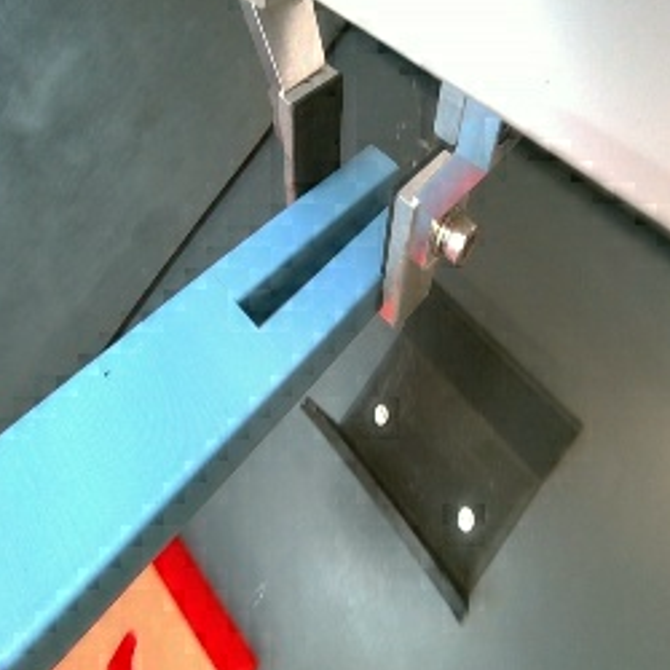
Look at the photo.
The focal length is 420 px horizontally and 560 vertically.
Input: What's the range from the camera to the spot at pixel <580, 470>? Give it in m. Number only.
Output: 0.267
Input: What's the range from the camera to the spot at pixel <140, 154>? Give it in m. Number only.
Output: 0.372
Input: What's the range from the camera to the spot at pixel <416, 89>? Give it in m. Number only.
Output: 0.375
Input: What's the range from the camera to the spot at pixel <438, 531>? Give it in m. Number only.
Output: 0.274
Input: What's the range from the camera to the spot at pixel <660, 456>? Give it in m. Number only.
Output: 0.257
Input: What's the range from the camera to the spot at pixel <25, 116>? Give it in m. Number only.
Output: 0.340
